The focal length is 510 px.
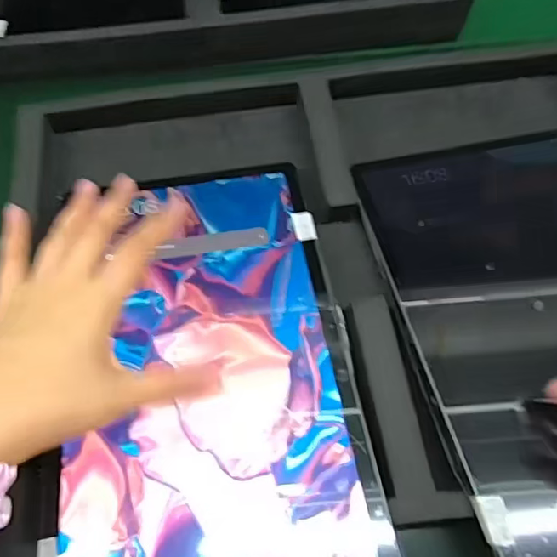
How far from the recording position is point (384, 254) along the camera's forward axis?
331 mm

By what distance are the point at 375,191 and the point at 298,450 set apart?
0.577 ft

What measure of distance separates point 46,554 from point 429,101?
0.384 meters

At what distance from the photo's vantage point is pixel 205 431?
272 millimetres

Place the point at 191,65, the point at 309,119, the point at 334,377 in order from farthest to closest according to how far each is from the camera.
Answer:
the point at 191,65 > the point at 309,119 > the point at 334,377

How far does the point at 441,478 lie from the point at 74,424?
0.182 metres

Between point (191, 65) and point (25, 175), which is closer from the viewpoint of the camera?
point (25, 175)

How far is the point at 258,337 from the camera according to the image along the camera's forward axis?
29.8 centimetres

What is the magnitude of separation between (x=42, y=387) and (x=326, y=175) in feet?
0.715

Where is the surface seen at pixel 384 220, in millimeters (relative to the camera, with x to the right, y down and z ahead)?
(67, -38, 339)

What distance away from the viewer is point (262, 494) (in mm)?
258

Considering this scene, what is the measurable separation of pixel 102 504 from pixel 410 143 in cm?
30.7

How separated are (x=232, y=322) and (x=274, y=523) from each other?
106 millimetres

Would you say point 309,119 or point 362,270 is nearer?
point 362,270

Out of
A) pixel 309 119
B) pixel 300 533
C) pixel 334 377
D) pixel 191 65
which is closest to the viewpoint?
pixel 300 533

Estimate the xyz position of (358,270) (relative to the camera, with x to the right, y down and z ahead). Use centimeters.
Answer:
(4.7, -0.5, 32.3)

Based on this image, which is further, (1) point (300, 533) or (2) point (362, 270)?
(2) point (362, 270)

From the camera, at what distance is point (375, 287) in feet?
1.039

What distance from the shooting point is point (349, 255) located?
0.330 meters

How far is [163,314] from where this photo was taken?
0.304m

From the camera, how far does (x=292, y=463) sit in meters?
0.266

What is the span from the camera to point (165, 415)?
0.276m

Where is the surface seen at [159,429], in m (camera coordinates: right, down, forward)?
(-0.064, 0.080, 0.272)
